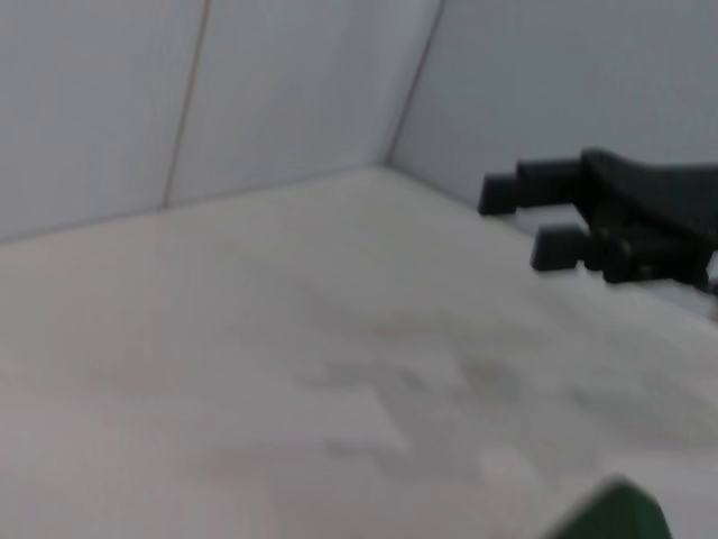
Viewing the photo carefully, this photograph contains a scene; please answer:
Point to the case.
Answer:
[614, 519]

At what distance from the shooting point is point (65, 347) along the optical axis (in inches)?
13.00

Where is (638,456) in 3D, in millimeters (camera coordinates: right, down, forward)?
(175, 112, 421)

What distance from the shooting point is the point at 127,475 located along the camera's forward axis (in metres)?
0.274

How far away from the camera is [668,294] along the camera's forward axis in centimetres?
71.8

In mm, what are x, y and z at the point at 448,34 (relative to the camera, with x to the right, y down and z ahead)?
(102, -251, 723)

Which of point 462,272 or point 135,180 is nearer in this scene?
point 135,180

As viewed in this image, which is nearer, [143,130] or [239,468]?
[239,468]

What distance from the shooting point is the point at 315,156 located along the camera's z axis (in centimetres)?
63.3

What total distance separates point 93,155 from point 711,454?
43.1cm

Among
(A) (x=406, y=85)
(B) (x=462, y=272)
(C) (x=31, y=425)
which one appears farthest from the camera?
(A) (x=406, y=85)

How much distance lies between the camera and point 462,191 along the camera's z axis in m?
0.762

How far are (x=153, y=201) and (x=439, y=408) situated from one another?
236mm

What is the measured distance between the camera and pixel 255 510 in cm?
28.0

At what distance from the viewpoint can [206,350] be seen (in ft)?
1.201

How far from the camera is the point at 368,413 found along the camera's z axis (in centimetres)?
36.5

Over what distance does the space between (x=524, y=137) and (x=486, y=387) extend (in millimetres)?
369

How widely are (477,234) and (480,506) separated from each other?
1.359ft
